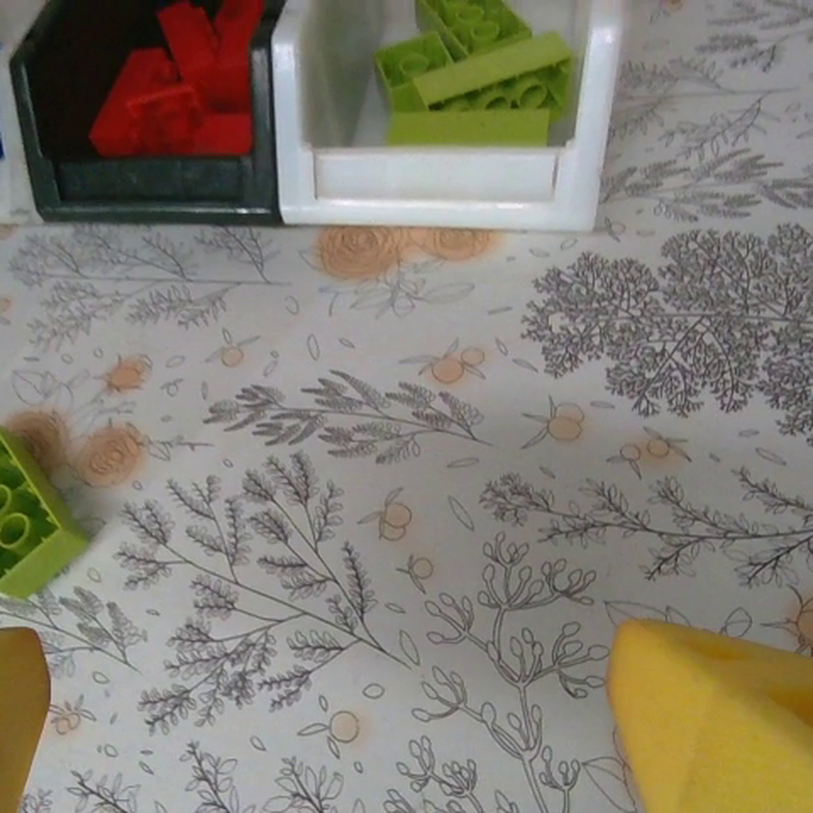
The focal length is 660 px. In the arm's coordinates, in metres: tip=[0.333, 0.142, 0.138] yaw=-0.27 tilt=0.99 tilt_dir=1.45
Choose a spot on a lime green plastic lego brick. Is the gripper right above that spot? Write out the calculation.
Lime green plastic lego brick: at (22, 534)
Spot straight below the gripper: (420, 730)
Gap right in the picture ≈ -0.140 m
Gap up in the picture ≈ 0.070 m
Picture right, in the arm's axes = (cos(yaw), sin(yaw)) = (cos(-0.27), sin(-0.27)) = (0.964, -0.267)
Picture up, in the arm's axes = (-sin(yaw), cos(yaw)) = (0.267, 0.964)
Move = gap right * picture right + gap up * picture up = -0.140 * (0.964, -0.267) + 0.070 * (0.267, 0.964) = (-0.116, 0.105) m
Goal = tip + move = (0.333, 0.142) + (-0.116, 0.105) = (0.217, 0.247) m
Length of the move = sqrt((-0.116)^2 + 0.105^2) = 0.156 m
Lined up (within 0.02 m)? 0.156 >= 0.02, so no
